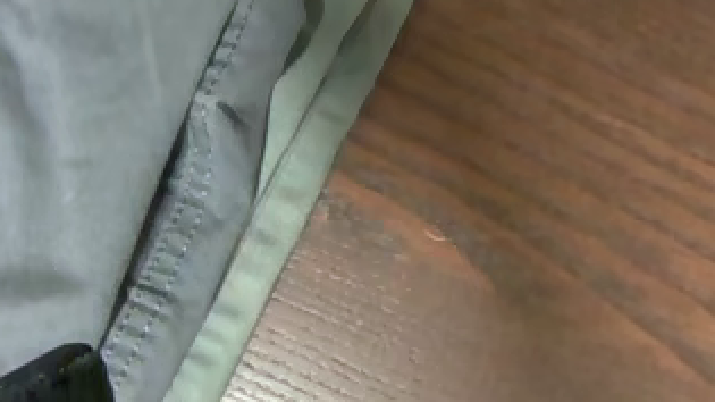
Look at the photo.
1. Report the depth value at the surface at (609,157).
24.4 cm or so.
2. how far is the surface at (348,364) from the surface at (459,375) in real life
I get 3.6 cm.
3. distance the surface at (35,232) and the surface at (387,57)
My estimate is 11.7 cm.
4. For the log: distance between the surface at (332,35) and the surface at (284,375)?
Best guess: 10.9 cm.
